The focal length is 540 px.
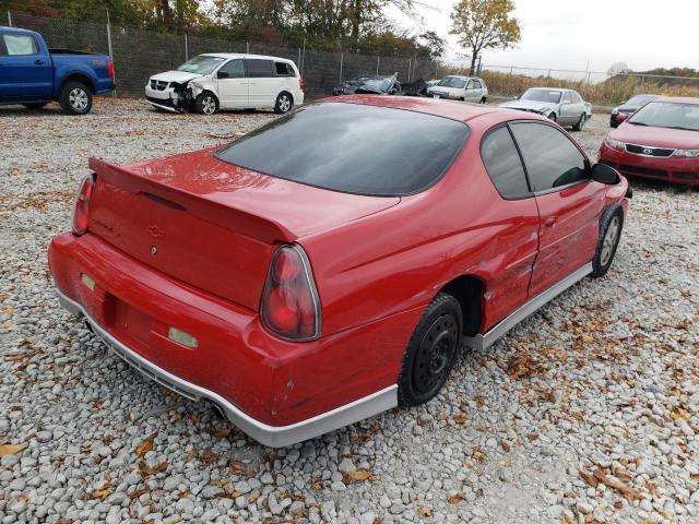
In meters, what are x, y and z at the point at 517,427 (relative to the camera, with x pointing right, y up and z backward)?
(0.90, -0.89, -2.90)

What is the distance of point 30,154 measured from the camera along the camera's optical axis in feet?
26.8

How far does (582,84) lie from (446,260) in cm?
3822

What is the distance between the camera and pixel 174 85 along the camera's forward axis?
14.0 m

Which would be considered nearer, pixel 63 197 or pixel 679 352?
pixel 679 352

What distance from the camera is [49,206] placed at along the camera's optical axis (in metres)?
5.80

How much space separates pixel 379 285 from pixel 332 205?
427 millimetres

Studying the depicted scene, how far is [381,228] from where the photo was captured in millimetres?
2326

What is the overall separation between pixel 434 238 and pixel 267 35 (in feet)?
76.0

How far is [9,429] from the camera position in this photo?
8.34ft

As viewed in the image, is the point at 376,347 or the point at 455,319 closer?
the point at 376,347

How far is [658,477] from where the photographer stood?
8.59ft

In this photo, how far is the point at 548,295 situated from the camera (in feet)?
12.4

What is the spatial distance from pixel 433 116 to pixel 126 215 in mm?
1847

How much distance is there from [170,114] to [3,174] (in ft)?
26.1

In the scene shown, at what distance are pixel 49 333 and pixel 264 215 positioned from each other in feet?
6.61

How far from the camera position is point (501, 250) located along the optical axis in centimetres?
301

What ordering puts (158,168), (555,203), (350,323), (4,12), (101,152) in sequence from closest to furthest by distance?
(350,323), (158,168), (555,203), (101,152), (4,12)

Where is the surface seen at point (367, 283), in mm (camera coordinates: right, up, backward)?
(74, -87, -2211)

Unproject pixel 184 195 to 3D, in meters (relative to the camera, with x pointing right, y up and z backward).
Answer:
(-0.70, 0.28, -2.27)

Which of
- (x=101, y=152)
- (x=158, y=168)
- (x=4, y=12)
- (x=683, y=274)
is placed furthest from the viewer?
(x=4, y=12)

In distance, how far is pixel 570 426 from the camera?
295 cm

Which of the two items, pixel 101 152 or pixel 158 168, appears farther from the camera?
pixel 101 152
